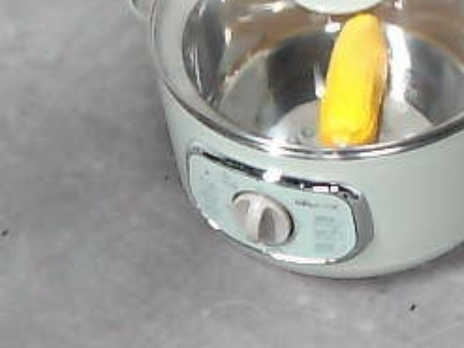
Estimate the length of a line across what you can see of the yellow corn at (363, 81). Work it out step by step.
Real size ~ 4.1 cm
Edge pixels: (327, 77), (386, 85)
Apparent size = sqrt((386 - 327)**2 + (85 - 77)**2) = 60 px
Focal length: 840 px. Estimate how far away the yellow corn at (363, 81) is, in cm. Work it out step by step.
Distance from the camera = focal length * real size / apparent size = 840 * 4.1 / 60 = 57.4 cm
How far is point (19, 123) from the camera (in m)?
0.678
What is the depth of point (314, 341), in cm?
55.6
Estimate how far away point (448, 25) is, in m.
0.582
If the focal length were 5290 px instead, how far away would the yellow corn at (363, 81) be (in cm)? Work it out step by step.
Distance from the camera = focal length * real size / apparent size = 5290 * 4.1 / 60 = 361.5 cm
